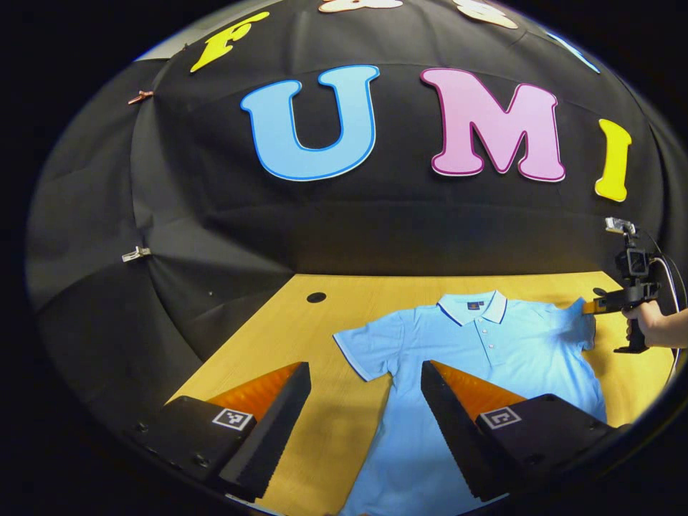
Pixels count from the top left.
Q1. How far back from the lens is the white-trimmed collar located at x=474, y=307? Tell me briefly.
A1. From the lens, the white-trimmed collar located at x=474, y=307 is about 46.5 centimetres away.

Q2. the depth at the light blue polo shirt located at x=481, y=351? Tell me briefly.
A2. The light blue polo shirt located at x=481, y=351 lies at roughly 32.1 centimetres from the camera.

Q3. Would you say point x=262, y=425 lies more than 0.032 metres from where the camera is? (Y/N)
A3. Y

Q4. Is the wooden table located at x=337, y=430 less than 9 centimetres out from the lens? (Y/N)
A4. N

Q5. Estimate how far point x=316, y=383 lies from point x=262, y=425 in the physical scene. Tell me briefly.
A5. The straight-line distance between point x=262, y=425 and point x=316, y=383 is 29.8 centimetres.

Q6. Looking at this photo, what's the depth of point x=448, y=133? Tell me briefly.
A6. The camera is separated from point x=448, y=133 by 37.6 centimetres.

